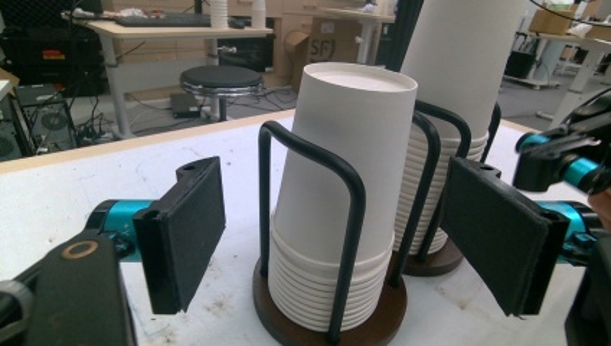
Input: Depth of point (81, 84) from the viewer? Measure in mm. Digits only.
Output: 2102
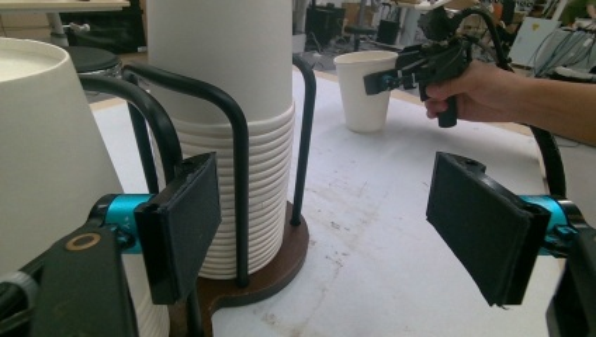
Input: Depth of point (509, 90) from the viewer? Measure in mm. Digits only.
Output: 343
